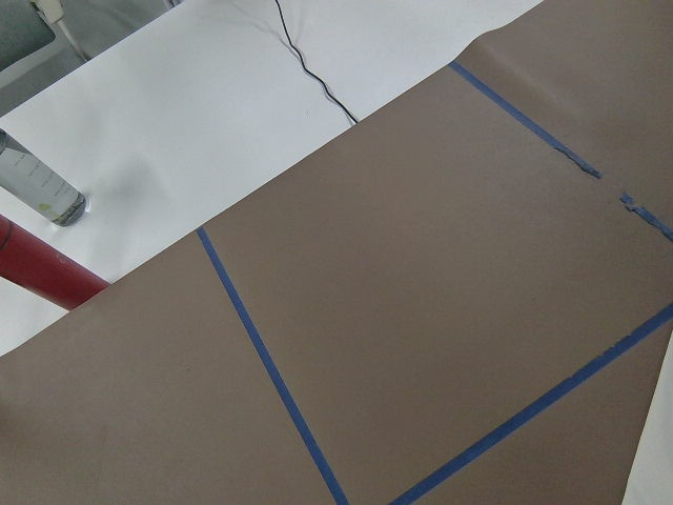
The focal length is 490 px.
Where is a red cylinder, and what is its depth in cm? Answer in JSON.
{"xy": [32, 263], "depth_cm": 61.2}
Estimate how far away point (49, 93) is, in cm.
106.1
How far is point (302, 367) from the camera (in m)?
0.51
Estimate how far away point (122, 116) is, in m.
0.96
